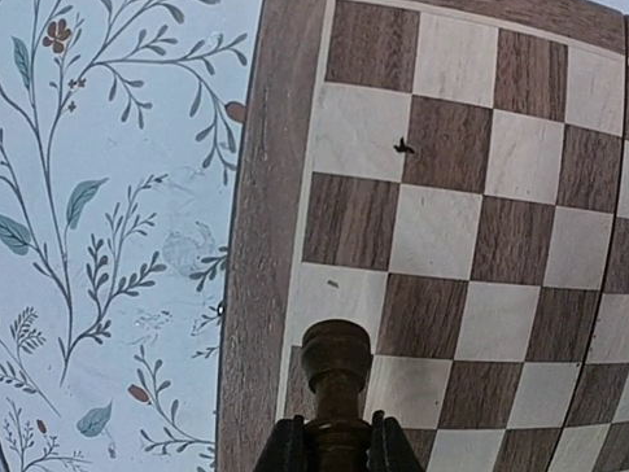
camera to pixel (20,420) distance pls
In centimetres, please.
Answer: 19.0
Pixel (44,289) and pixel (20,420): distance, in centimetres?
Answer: 8.4
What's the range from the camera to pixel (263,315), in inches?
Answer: 6.0
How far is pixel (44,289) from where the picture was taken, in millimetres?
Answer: 179
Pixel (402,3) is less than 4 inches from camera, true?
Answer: no
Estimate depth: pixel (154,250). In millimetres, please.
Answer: 175
